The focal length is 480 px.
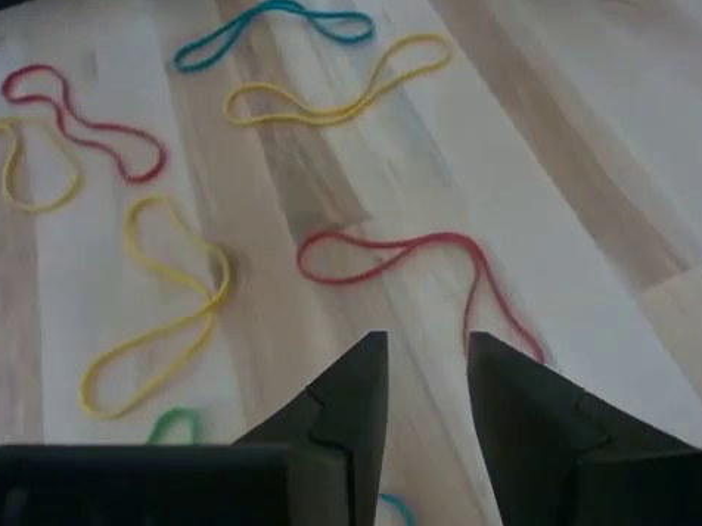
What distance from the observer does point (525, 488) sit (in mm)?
73

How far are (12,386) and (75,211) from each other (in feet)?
0.316

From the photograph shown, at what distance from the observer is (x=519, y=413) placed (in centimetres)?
7.4

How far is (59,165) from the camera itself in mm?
294

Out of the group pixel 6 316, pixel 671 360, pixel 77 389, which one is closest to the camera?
pixel 671 360

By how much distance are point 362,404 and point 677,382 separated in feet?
0.570

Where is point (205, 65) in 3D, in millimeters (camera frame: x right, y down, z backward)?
(-92, -127, -314)

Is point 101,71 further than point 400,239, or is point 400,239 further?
point 101,71

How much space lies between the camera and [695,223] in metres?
0.211

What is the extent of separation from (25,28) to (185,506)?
437mm

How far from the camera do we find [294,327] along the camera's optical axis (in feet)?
0.727

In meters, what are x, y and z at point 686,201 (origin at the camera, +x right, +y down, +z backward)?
(0.160, -0.030, -0.217)

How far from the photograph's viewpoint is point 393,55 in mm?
292

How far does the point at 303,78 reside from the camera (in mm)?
295

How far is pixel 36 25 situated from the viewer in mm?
364

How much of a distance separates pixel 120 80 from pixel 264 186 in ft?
0.465

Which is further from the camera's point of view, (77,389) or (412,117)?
(412,117)
